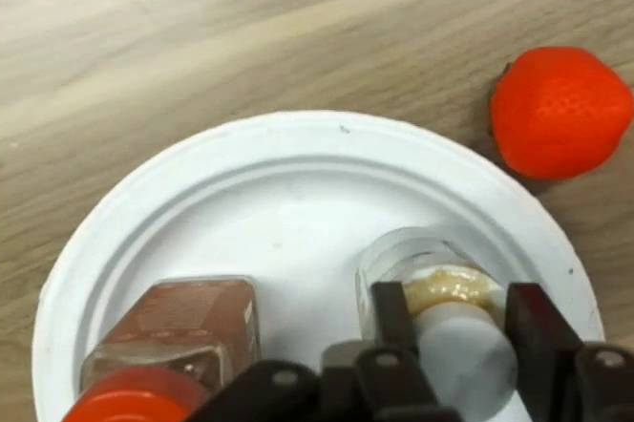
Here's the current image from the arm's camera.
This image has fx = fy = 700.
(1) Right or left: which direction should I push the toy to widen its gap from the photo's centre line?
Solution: Right.
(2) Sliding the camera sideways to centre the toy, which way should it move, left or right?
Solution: Right.
